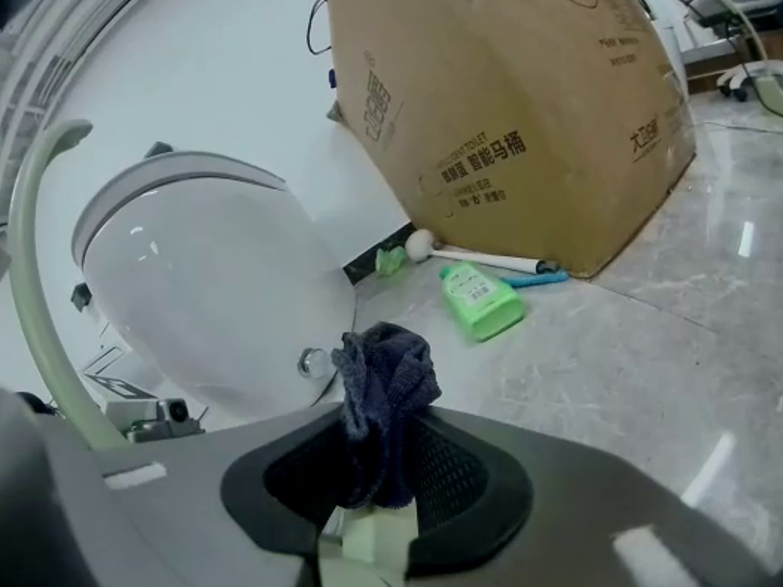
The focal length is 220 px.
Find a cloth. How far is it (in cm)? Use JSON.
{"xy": [386, 368], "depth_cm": 10.0}
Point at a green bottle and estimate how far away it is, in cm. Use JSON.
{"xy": [486, 304], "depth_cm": 26.3}
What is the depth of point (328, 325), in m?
0.49
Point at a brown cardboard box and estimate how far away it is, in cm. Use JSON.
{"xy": [491, 158], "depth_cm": 27.2}
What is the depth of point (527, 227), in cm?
29.5
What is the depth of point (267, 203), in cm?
48.2
